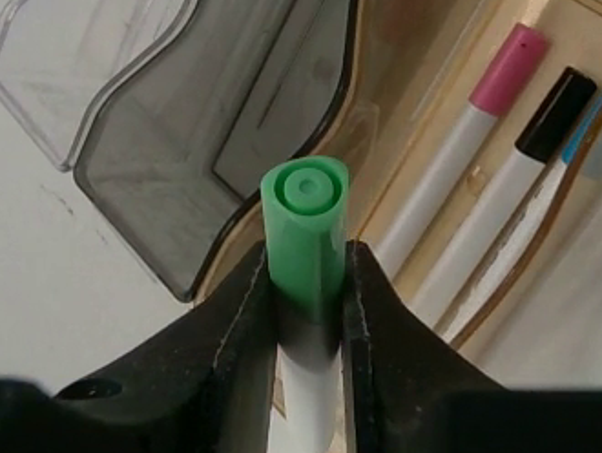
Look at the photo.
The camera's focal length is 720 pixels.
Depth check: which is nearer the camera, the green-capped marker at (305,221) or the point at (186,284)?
The green-capped marker at (305,221)
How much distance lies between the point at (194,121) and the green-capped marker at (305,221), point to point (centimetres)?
22.1 cm
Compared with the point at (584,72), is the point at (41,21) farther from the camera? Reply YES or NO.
YES
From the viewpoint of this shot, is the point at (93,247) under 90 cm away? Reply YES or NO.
YES
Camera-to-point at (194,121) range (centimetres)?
32.0 cm
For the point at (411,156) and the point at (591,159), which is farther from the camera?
The point at (411,156)
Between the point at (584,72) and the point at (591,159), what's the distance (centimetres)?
3.1 cm
